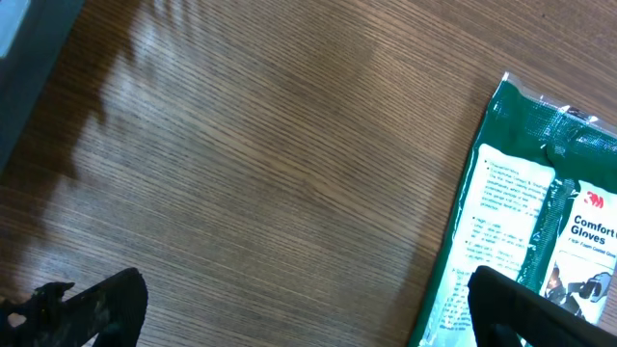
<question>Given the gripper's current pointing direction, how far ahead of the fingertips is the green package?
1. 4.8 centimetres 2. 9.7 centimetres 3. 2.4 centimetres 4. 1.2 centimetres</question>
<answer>2. 9.7 centimetres</answer>
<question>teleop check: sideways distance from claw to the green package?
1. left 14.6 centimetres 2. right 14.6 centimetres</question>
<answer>2. right 14.6 centimetres</answer>
